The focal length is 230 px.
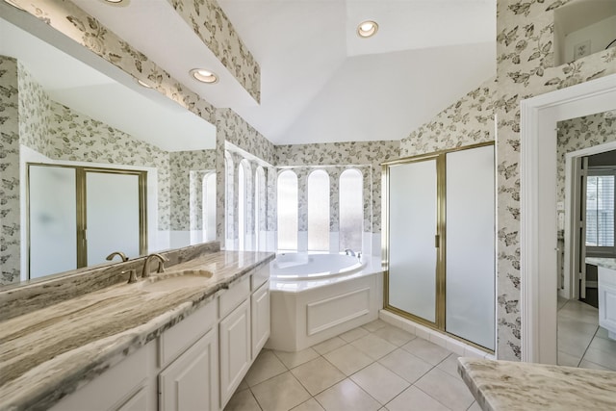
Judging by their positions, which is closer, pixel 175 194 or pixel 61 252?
pixel 61 252

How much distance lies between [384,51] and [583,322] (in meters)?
2.68

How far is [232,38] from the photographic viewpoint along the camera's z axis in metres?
1.67

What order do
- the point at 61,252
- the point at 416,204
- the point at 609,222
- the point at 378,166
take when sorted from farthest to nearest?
1. the point at 378,166
2. the point at 416,204
3. the point at 609,222
4. the point at 61,252

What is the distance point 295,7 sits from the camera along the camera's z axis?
1.71 meters

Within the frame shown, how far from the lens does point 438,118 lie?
3117 millimetres

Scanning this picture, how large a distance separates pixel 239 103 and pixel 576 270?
272 cm

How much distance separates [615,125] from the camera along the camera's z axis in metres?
1.26

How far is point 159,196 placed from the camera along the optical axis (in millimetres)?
1513

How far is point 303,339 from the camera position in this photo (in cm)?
214

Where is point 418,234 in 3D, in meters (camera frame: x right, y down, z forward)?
(1.17, 0.31, 2.49)

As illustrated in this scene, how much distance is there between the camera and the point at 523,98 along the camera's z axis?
4.76ft

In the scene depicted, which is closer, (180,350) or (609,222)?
(180,350)

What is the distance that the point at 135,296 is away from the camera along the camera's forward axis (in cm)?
100

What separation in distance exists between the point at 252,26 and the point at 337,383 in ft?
8.96

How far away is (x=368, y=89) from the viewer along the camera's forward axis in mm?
2957

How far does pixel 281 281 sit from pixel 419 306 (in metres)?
1.46

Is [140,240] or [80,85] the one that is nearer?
[80,85]

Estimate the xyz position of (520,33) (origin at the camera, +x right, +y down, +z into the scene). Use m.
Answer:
(1.33, -1.08, 1.47)

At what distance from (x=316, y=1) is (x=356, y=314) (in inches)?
111

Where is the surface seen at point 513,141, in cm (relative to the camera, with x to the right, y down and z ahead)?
(130, -40, 148)

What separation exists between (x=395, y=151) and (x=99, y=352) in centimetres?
377

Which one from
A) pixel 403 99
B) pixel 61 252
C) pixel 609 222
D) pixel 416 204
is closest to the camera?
pixel 61 252
